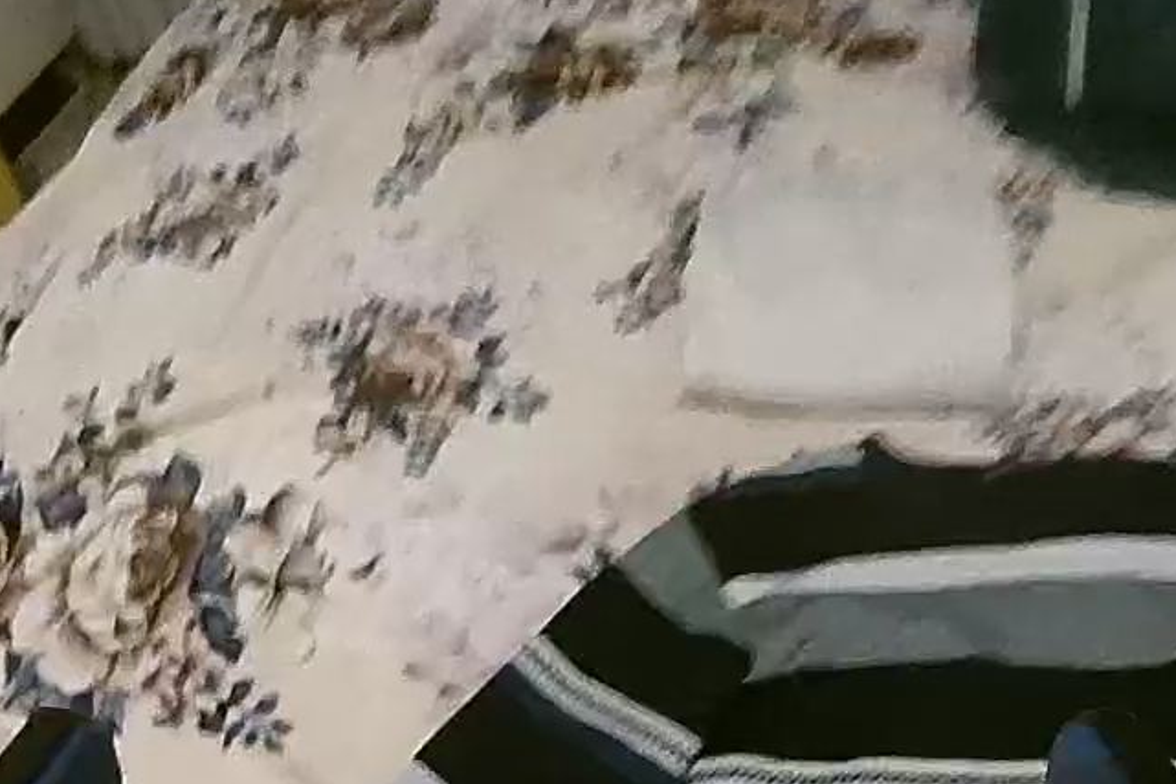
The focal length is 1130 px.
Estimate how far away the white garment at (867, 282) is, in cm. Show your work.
Real span ~ 26.8 cm
Edge pixels: (685, 274), (1015, 290)
Apparent span = sqrt((1015 - 685)**2 + (290 - 274)**2) = 330 px
Distance from the camera = focal length * real span / apparent span = 1130 * 26.8 / 330 = 91.8 cm
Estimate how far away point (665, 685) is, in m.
0.69
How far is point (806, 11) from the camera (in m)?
1.18
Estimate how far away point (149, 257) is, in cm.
103.6
